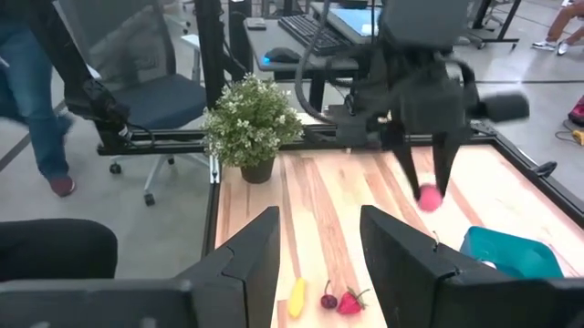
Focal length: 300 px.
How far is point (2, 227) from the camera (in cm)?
62.1
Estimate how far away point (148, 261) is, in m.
1.438
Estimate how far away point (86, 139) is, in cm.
217.9
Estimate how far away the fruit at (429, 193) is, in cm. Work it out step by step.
Physical span ≈ 3.3 cm
Opposite edges: (429, 183), (429, 212)
Span in the image = 212 - 183 = 29 px
Distance = focal length * physical span / span in the image = 300 * 3.3 / 29 = 34.1 cm
